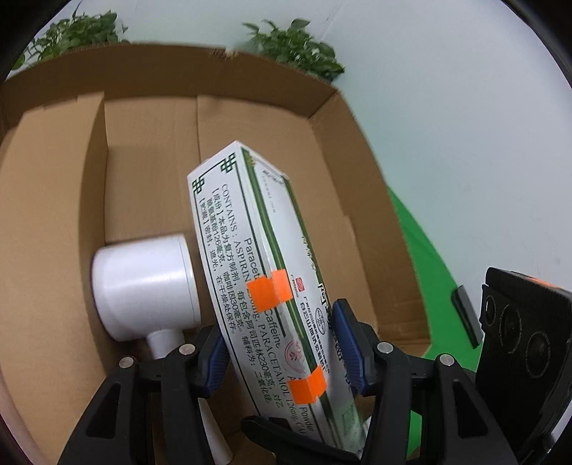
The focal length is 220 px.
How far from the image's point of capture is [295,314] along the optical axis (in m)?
0.09

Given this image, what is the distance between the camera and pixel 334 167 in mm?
317

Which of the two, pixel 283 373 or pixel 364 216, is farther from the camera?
pixel 364 216

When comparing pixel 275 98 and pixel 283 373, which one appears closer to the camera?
pixel 283 373

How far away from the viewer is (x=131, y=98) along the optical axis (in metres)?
0.17

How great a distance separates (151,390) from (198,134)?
0.756 ft

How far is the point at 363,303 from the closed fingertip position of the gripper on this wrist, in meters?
0.19

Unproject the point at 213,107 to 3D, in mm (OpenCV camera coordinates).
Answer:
(-86, -169, 226)

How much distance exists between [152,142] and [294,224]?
172 millimetres

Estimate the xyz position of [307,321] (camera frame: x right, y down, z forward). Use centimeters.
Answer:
(1.1, 3.5, 9.4)

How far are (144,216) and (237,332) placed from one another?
4.93 inches

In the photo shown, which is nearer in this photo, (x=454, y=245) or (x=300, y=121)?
(x=300, y=121)

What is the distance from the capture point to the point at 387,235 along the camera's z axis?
27.3 centimetres

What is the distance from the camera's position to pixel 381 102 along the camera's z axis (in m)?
0.64

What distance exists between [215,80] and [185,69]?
45mm

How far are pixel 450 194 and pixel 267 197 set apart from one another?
0.69 m

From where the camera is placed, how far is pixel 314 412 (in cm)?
7.8

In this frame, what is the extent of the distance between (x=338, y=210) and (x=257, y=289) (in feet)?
0.80

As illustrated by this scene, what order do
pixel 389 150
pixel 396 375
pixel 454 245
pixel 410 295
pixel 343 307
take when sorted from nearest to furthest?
pixel 396 375, pixel 343 307, pixel 410 295, pixel 454 245, pixel 389 150

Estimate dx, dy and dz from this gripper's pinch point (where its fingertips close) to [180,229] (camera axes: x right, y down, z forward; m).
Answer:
(-0.083, -0.046, 0.034)

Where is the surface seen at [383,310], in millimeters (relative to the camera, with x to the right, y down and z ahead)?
(142, 95, 276)

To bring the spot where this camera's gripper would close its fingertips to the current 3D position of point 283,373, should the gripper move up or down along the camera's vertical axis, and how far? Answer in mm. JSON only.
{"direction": "down", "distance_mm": 22}

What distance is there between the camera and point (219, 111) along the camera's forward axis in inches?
9.00

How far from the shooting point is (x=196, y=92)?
214mm

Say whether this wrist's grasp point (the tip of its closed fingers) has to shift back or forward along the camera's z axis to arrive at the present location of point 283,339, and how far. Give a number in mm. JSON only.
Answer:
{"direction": "back", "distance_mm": 46}

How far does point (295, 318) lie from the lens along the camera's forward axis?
0.286ft

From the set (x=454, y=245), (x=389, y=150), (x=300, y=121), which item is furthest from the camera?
(x=389, y=150)
